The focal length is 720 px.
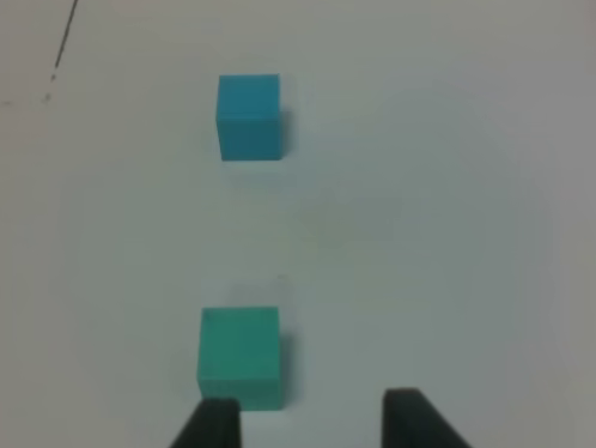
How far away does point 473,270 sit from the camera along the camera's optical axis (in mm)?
430

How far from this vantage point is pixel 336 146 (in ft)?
1.631

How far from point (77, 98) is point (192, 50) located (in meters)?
0.097

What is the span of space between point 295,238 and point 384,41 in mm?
208

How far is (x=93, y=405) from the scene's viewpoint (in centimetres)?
37.3

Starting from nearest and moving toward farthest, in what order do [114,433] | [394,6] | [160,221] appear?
[114,433]
[160,221]
[394,6]

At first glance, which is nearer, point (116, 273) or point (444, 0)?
point (116, 273)

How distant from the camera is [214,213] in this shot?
1.502 ft

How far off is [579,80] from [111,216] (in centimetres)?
34.8

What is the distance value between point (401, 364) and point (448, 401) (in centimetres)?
3.1

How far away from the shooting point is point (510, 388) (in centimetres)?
38.1

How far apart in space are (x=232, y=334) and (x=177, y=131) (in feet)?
0.653

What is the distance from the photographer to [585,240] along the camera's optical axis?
445 millimetres

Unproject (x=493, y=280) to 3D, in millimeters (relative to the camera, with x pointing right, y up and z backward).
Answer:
(114, -33, -425)

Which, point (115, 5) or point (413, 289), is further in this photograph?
point (115, 5)

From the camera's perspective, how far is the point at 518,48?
1.851ft

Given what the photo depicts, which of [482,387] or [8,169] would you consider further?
[8,169]

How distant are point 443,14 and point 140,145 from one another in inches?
10.59

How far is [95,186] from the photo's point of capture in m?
0.473

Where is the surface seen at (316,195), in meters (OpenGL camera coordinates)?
(0.012, 0.018, -0.468)

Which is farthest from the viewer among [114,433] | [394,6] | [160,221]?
[394,6]

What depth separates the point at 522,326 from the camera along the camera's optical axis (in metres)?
0.405

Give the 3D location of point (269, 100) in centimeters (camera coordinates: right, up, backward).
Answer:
(-1.8, 7.9, -46.3)
